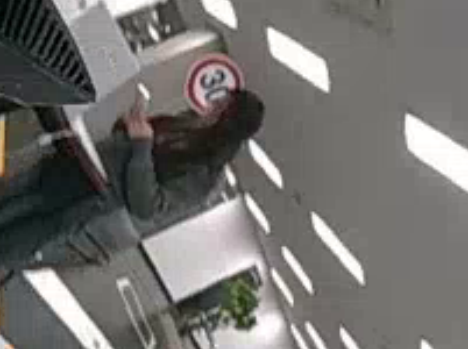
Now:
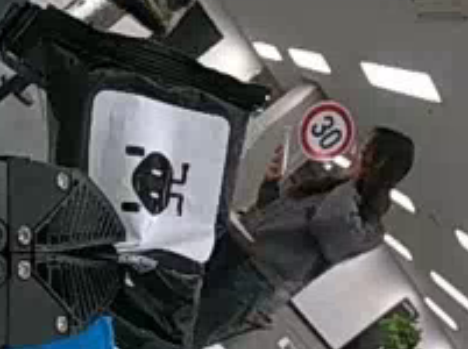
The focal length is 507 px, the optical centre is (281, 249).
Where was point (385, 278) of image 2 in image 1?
[240, 242]
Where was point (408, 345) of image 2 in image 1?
[244, 310]
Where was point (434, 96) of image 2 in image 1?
[323, 84]
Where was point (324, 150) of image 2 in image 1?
[208, 104]
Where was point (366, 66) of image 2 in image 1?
[271, 32]
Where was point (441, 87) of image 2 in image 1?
[332, 77]
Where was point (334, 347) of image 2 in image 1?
[174, 298]
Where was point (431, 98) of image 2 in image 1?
[320, 86]
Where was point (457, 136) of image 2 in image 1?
[335, 128]
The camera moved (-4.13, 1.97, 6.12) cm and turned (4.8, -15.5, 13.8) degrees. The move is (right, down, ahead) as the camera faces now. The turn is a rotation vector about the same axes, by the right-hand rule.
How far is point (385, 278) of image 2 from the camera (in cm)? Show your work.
Match in image 1: (240, 242)
Lens distortion: small
With the camera's turn undone = (240, 242) rotated by (-4.8, 15.5, -13.8) degrees = (382, 278)
Shift in x = 382 - 385 = -3 px, too small to triangulate
Depth by eye ≈ 754.4 cm
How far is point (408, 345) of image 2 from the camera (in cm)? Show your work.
Match in image 1: (244, 310)
Lens distortion: small
With the camera's turn undone = (244, 310) rotated by (-4.8, 15.5, -13.8) degrees = (403, 346)
Shift in x = 403 - 408 = -5 px, too small to triangulate
Depth by eye ≈ 748.4 cm
